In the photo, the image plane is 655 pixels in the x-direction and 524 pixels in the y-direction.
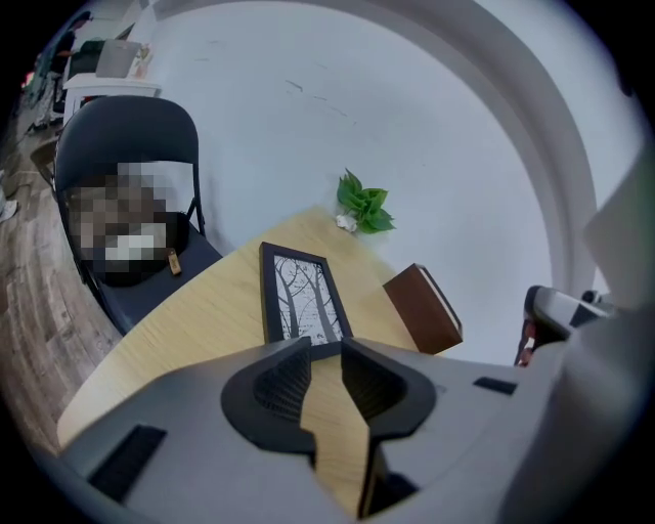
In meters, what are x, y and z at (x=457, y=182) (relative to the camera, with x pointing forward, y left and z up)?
(0.337, -0.370, 0.229)

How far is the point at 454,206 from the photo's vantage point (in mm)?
369

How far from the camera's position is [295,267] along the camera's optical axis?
0.699ft

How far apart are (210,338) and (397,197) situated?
49.9cm

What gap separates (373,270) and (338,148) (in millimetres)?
361

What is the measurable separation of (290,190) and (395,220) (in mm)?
351

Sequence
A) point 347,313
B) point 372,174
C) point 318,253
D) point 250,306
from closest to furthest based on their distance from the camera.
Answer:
point 250,306, point 347,313, point 318,253, point 372,174

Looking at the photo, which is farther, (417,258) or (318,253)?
(417,258)

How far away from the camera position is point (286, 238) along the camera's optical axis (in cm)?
25.8

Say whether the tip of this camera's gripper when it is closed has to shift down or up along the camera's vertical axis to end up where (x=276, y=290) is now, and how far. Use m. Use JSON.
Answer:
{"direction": "up", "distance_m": 0.021}

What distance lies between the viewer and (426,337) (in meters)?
0.29

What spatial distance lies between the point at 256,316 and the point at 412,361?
14.4 cm

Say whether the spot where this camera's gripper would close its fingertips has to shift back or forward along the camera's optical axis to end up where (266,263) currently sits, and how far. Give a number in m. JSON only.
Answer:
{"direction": "forward", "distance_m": 0.076}

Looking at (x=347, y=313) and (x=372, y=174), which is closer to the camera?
(x=347, y=313)

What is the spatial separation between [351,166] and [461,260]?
0.47m

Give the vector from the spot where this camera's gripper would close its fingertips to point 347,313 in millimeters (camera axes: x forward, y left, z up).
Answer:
(129, -22, -29)

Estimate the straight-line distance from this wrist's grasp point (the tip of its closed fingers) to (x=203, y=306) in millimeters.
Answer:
126

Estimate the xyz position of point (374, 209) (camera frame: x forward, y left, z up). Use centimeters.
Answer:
(40.3, -12.5, 14.6)

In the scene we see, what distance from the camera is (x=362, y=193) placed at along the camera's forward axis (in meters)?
0.39

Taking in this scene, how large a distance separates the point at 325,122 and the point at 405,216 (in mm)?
364

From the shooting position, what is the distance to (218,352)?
0.10 metres

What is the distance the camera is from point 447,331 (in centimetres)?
26.4

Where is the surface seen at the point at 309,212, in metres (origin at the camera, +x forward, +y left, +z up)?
(0.386, 0.048, 0.129)

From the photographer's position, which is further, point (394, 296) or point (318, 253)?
point (394, 296)

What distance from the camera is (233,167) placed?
481 mm

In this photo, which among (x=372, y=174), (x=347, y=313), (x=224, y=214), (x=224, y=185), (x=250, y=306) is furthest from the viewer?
(x=224, y=214)

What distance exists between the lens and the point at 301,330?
6.33 inches
